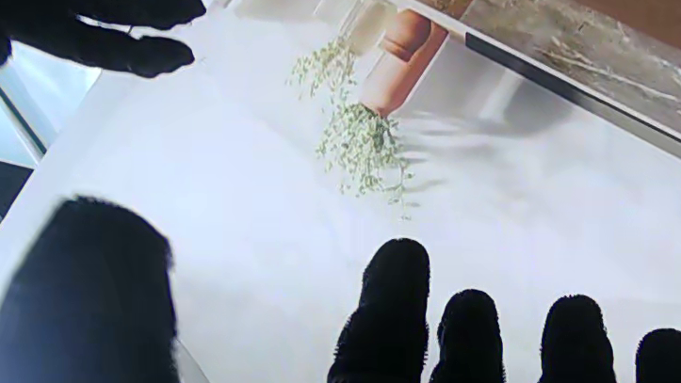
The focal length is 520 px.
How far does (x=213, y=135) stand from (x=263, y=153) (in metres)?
0.129

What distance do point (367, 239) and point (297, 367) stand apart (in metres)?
0.195

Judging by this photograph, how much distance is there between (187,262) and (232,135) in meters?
0.220

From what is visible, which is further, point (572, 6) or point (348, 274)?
point (348, 274)

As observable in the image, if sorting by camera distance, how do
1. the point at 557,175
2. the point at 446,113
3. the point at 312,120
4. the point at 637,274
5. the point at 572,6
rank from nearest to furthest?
the point at 572,6
the point at 637,274
the point at 557,175
the point at 446,113
the point at 312,120

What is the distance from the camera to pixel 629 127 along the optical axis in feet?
1.771

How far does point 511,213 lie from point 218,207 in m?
0.481

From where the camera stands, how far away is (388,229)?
0.701m

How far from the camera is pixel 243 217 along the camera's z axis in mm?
837

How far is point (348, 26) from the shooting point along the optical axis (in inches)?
33.38

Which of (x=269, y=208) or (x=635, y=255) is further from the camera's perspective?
(x=269, y=208)

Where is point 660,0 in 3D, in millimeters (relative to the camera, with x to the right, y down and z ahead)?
(170, -103, 251)

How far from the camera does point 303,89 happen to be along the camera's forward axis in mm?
860

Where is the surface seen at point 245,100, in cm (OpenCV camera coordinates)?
(-15.5, -15.6, 93.4)

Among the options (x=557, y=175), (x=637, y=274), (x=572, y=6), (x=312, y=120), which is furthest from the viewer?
(x=312, y=120)

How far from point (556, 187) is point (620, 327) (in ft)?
0.588

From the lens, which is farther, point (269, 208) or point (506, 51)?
point (269, 208)

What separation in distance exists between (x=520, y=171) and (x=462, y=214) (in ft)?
0.303

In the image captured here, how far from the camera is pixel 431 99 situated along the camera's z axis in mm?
727

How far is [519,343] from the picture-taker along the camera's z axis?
563 millimetres

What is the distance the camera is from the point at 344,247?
0.727 metres

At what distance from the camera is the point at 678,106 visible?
38.9 cm

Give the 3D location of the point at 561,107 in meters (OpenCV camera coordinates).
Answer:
(0.281, -0.107, 0.619)
